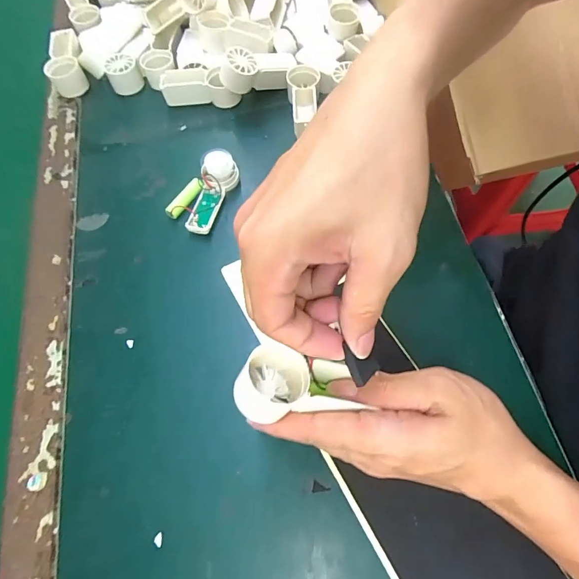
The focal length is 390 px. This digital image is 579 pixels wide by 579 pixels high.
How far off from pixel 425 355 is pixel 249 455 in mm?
184

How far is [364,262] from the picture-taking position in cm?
17.4

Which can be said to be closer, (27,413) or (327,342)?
(327,342)

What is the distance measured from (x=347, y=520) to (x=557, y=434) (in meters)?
0.18

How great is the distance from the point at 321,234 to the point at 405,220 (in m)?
0.04

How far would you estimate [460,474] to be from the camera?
8.97 inches

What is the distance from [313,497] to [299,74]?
0.46 metres

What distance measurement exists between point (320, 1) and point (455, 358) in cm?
46.7

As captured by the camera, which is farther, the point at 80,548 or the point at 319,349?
the point at 80,548

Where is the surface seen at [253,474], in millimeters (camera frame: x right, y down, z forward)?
(-29, 148, 323)

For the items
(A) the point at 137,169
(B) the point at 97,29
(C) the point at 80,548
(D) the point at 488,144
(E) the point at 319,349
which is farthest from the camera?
(B) the point at 97,29

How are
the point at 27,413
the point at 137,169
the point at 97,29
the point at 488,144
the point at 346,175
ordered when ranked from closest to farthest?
the point at 346,175, the point at 27,413, the point at 488,144, the point at 137,169, the point at 97,29

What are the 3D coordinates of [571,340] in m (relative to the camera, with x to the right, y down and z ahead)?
(0.255, 0.046, 0.348)

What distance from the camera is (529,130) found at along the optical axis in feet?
1.23

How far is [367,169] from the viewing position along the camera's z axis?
0.514 ft

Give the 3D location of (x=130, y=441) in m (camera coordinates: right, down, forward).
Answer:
(-0.131, 0.125, 0.334)

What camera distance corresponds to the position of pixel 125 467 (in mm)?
326

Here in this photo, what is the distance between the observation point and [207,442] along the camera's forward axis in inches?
13.16

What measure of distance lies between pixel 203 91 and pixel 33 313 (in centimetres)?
32.0

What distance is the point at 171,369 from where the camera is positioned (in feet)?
1.18

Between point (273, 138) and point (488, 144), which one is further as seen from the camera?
point (273, 138)

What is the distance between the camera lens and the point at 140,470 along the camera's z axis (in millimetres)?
325

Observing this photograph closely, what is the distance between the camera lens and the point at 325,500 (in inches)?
12.24
